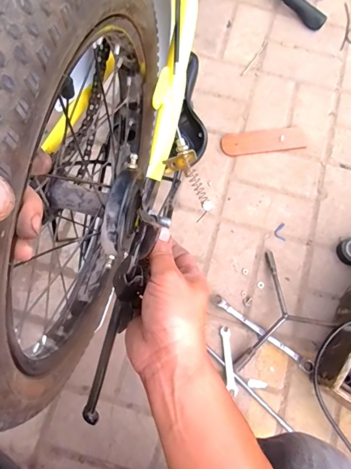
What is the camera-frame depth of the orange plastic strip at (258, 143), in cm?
78.0
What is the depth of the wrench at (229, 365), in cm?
63.8
